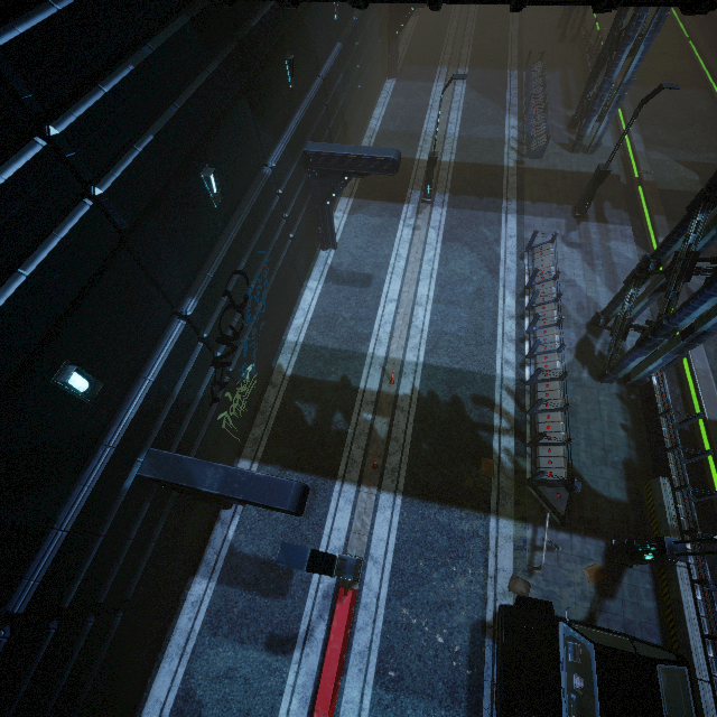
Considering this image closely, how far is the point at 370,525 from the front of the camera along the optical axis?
11359mm

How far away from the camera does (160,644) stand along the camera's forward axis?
393 inches

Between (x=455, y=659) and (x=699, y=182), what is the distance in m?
27.2

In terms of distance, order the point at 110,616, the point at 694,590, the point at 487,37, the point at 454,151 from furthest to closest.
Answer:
1. the point at 487,37
2. the point at 454,151
3. the point at 694,590
4. the point at 110,616

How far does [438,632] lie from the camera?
32.5 feet

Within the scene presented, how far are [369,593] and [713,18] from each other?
4877 cm

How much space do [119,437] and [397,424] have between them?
8.58 metres

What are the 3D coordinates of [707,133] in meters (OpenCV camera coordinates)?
(22.25, -14.32, 22.86)

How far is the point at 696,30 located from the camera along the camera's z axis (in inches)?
1131

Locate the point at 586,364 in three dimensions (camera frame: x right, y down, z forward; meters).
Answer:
(8.79, 0.24, 13.83)

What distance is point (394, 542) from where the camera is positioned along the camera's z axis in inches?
436

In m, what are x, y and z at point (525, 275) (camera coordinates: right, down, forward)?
(7.57, -3.77, 16.20)

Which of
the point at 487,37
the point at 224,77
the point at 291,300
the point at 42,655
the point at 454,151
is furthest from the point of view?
the point at 487,37

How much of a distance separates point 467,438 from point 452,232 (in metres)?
10.6

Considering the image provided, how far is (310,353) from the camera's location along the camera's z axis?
48.2ft

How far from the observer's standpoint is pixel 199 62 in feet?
24.4

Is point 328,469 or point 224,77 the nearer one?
point 224,77

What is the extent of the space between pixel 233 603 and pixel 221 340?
7.69 meters

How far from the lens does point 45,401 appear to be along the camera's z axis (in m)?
5.66

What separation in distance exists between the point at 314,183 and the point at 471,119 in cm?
1496

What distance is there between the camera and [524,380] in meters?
13.6

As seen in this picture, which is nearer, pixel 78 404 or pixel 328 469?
pixel 78 404

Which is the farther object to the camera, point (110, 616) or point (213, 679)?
point (213, 679)
